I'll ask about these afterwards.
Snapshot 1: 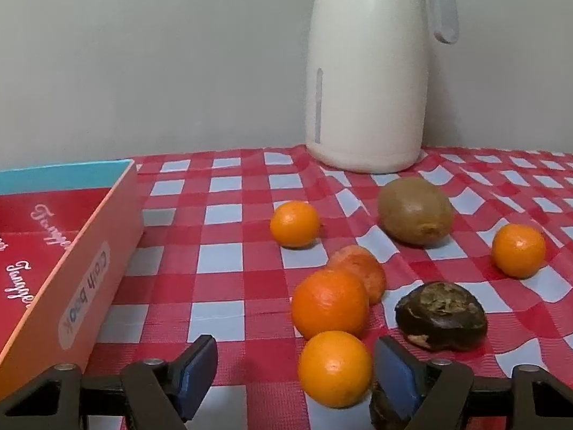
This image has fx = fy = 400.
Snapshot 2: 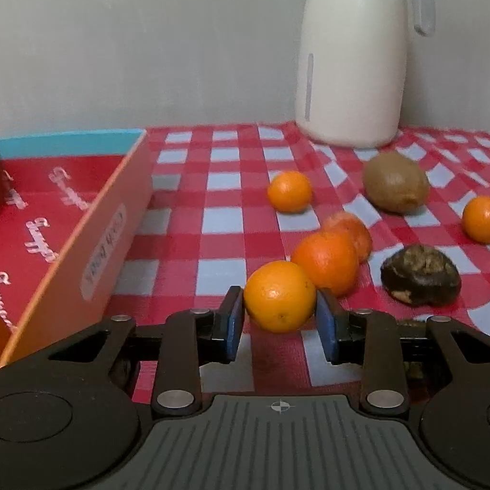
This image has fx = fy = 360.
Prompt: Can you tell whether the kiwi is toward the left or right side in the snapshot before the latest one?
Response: right

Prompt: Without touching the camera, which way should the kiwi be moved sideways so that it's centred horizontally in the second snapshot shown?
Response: left

